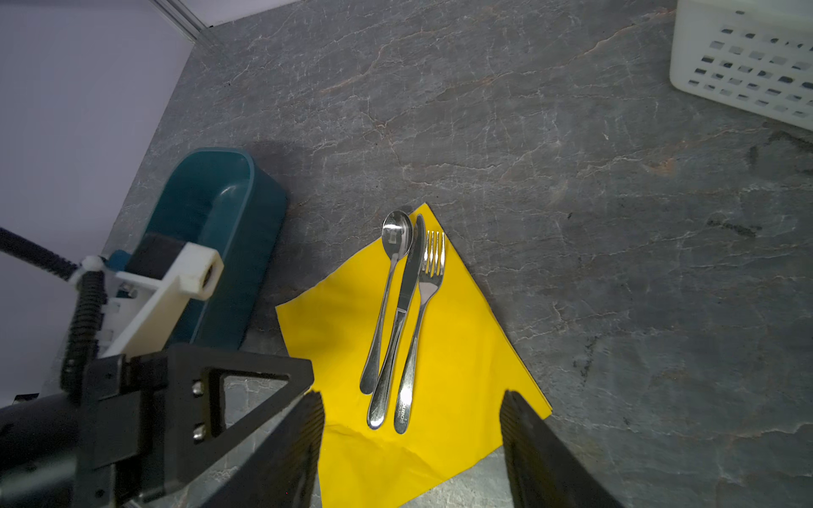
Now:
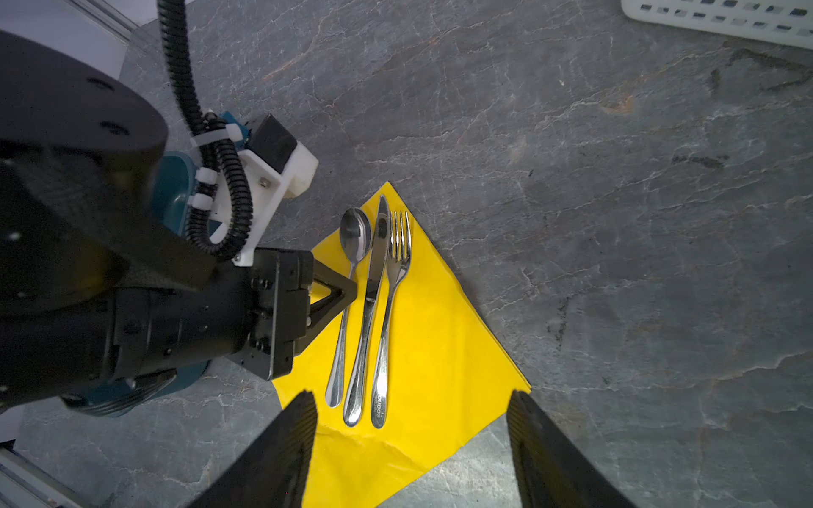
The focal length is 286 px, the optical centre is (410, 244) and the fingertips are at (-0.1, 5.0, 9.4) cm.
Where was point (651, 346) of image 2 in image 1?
[673, 395]
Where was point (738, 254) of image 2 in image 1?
[764, 320]
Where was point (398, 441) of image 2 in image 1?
[419, 449]
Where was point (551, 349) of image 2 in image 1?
[576, 383]
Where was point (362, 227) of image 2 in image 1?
[406, 228]
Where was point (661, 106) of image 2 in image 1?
[700, 172]
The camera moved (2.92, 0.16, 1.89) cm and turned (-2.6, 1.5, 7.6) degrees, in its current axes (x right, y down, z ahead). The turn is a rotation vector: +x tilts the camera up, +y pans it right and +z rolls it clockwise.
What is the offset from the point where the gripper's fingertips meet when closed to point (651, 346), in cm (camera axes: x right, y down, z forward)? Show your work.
Match in image 1: (673, 395)
Lens distortion: small
Corrected for the turn = (673, 395) rotated by (2.6, -1.5, -7.6) degrees = (671, 342)
Parallax in x = 671 - 651 = 20 px
Pixels from centre = 671 - 410 = 261 px
Depth = (focal length * move right - pixels from centre * move ahead) / parallax = (286 * 2.92 - 261 * 1.89) / 20 = (835.12 - 493.29) / 20 = 341.83 / 20 = 17.1 cm
Right of the camera ≈ 14.4 cm
Down from the camera ≈ 5.8 cm
Offset = (right, down, depth) - fingertips = (14.4, 5.8, 17.1) - (-0.1, 5.0, 9.4) = (14.5, 0.8, 7.7) cm
Would the fingertips close on that exact spot? no
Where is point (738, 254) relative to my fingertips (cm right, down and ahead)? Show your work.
Match in image 1: (764, 320)
Lens distortion: small
Corrected for the turn = (764, 320) rotated by (2.6, -1.5, -7.6) degrees = (749, 259)
Parallax in x = 749 - 738 = 11 px
Pixels from centre = 749 - 410 = 339 px
Depth = (focal length * move right - pixels from centre * move ahead) / parallax = (286 * 2.92 - 339 * 1.89) / 11 = (835.12 - 640.71) / 11 = 194.41 / 11 = 17.7 cm
Right of the camera = (x - centre x) * depth / focal length = (738 - 410) * 17.7 / 286 = 20.3 cm
Down from the camera = (y - centre y) * depth / focal length = (254 - 244) * 17.7 / 286 = 0.6 cm
Offset = (right, down, depth) - fingertips = (20.3, 0.6, 17.7) - (-0.1, 5.0, 9.4) = (20.4, -4.4, 8.3) cm
Would the fingertips close on that exact spot? no
